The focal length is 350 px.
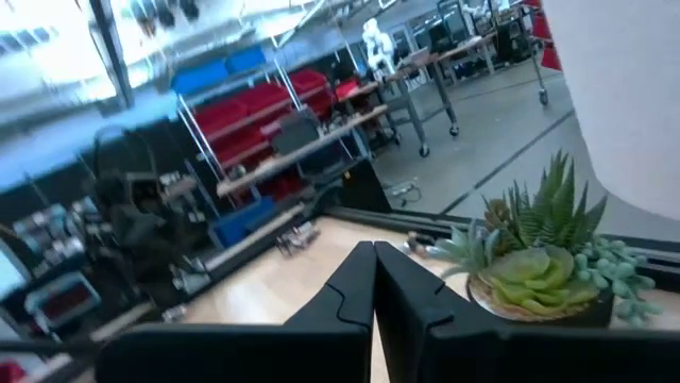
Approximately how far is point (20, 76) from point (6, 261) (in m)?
2.048

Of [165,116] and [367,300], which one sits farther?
[165,116]

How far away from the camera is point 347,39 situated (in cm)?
462.4

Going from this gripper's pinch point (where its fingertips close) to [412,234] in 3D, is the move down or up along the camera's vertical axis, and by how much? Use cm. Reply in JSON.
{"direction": "down", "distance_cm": 4.3}

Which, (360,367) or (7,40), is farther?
(7,40)

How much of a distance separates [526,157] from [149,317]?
106.83 inches

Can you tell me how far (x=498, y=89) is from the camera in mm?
5013

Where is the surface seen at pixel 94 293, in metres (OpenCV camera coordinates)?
(-1.625, 0.654, 2.232)

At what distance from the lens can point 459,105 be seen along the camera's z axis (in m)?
5.226

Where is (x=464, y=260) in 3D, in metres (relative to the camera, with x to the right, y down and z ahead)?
(0.098, 0.053, 0.274)

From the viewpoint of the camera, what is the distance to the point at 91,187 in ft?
1.806

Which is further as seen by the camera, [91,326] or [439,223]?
[91,326]

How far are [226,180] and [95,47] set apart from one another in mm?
1905

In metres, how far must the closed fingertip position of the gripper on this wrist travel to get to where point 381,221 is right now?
0.498

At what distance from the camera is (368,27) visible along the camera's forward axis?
3525 mm

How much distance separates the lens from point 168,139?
3678 millimetres

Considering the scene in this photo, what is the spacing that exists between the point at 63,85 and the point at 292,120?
232.5 centimetres

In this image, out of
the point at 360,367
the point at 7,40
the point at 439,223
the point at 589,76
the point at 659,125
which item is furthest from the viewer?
the point at 7,40

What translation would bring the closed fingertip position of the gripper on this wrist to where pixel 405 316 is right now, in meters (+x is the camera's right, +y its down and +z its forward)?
(0.003, 0.007, -0.038)

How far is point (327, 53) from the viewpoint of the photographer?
450.6cm

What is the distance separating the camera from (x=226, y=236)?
8.748 ft

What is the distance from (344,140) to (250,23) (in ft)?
6.361

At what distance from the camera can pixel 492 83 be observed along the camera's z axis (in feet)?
17.101

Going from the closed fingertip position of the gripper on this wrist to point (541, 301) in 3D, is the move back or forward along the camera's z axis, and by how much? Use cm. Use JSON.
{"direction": "forward", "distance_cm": 11.2}

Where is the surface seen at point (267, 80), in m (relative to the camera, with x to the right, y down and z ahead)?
(-0.878, -1.326, 4.036)

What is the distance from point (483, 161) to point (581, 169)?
0.873 metres

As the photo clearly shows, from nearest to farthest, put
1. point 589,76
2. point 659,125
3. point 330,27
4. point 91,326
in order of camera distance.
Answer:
point 659,125 < point 589,76 < point 91,326 < point 330,27
